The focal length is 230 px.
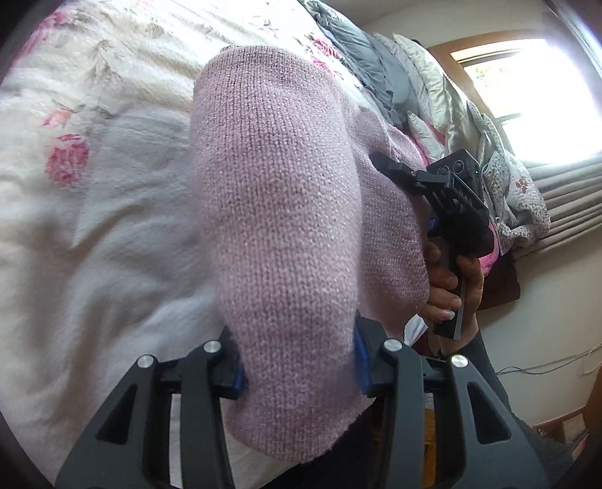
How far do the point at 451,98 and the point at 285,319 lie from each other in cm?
100.9

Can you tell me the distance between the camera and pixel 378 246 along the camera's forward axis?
158 mm

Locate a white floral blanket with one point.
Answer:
(94, 210)

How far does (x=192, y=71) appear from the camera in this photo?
18.1cm

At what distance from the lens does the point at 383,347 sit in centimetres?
8.0

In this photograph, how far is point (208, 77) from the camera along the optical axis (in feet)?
0.290

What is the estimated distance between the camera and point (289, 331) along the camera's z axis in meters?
0.080

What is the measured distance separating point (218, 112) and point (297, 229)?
0.214 feet

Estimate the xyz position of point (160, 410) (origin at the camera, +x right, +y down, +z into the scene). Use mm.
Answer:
(-50, 57, 54)

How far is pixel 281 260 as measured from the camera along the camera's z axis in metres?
0.081

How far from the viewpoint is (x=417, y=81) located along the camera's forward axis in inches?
29.47

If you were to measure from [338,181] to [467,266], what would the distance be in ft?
0.665

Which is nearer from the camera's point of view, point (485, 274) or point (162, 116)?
point (162, 116)

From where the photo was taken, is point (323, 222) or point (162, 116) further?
point (162, 116)

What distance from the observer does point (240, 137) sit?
0.084m

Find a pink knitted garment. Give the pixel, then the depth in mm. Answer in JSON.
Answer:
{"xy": [278, 233], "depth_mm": 82}

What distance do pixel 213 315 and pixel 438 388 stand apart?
155mm

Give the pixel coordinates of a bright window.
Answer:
(534, 87)

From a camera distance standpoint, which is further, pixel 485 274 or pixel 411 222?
pixel 485 274

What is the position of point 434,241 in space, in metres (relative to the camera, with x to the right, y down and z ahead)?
(0.136, -0.006, 0.213)
